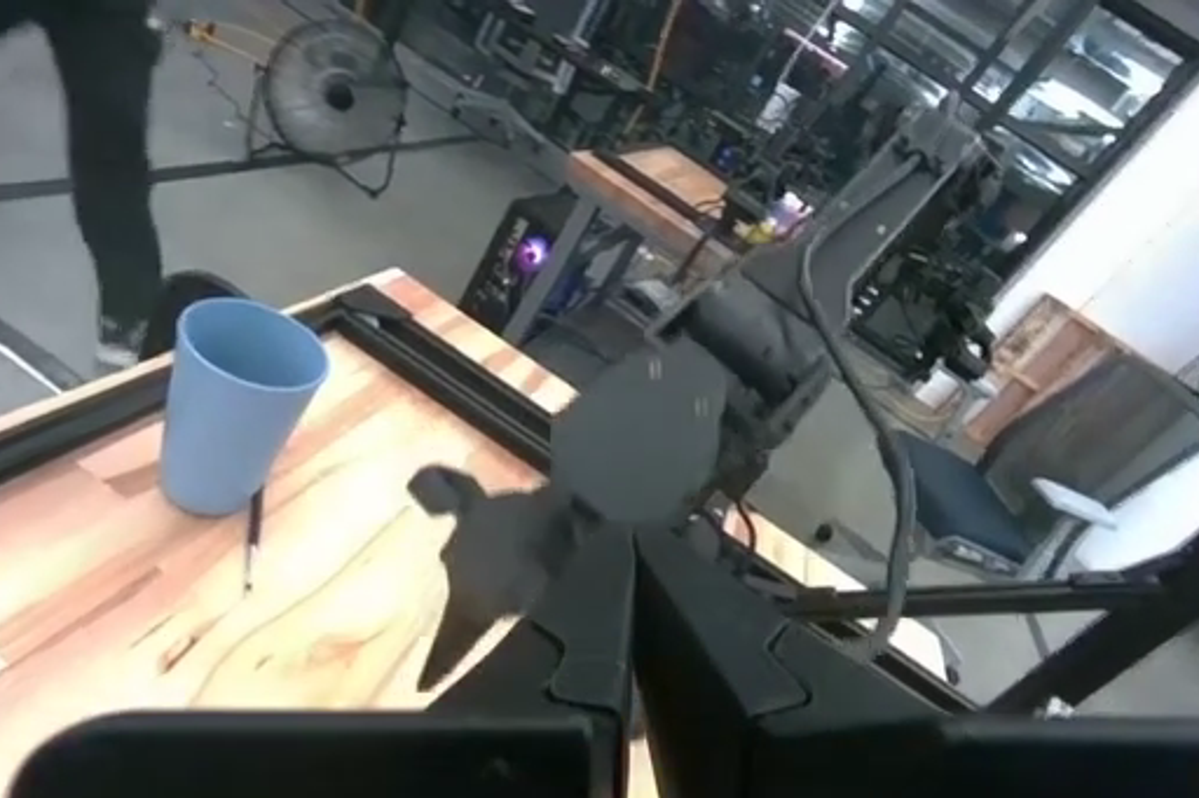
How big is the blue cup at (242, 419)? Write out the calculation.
True size ≈ 13.4 cm
Opposite edges: (231, 512), (257, 303)
Size in the image = sqrt((257 - 231)^2 + (512 - 303)^2) = 211 px
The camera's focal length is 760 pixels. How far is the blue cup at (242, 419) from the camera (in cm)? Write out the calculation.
Depth = focal length * true size / size in the image = 760 * 13.4 / 211 = 48.3 cm
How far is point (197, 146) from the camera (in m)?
2.75
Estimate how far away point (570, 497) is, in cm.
31.0
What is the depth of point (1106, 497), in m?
2.09
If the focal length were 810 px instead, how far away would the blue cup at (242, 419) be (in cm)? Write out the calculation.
Depth = focal length * true size / size in the image = 810 * 13.4 / 211 = 51.4 cm
